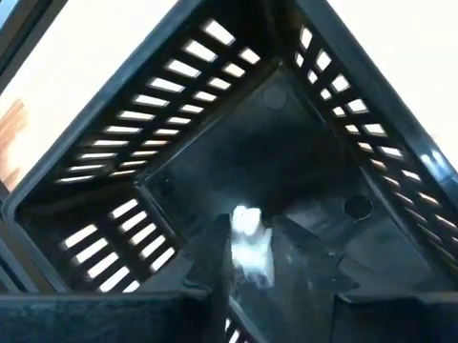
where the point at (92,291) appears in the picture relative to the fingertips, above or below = below
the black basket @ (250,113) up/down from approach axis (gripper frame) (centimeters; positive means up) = 3.6
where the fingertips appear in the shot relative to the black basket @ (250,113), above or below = below
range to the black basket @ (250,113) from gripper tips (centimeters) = 4.4
